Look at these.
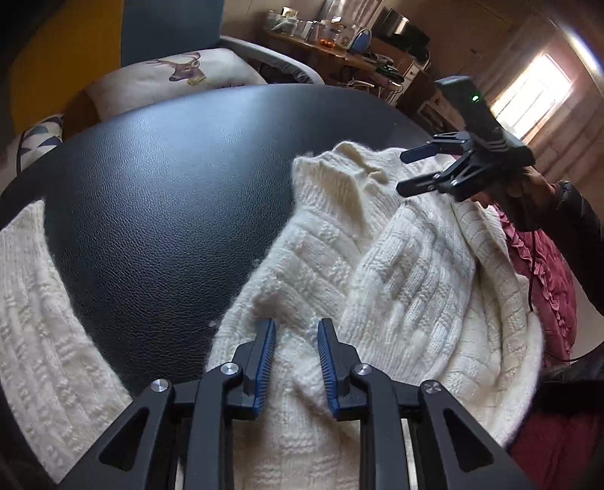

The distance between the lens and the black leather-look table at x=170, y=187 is 15.0 cm.
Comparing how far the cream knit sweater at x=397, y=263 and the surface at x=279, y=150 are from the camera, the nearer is the cream knit sweater at x=397, y=263.
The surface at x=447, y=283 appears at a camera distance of 17.6 cm.
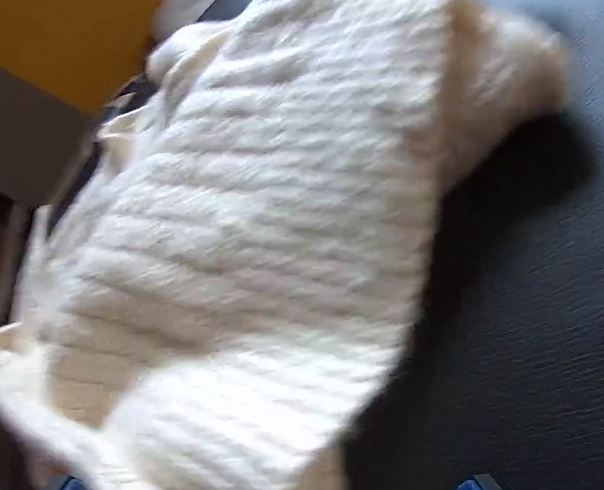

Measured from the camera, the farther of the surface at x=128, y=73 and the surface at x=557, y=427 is the surface at x=128, y=73.
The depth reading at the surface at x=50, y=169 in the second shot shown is 106.4 cm.
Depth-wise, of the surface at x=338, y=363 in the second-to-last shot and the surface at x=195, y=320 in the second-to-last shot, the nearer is the surface at x=338, y=363 in the second-to-last shot.
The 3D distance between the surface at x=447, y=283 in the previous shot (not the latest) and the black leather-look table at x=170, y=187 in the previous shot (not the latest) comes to 24.2 cm.
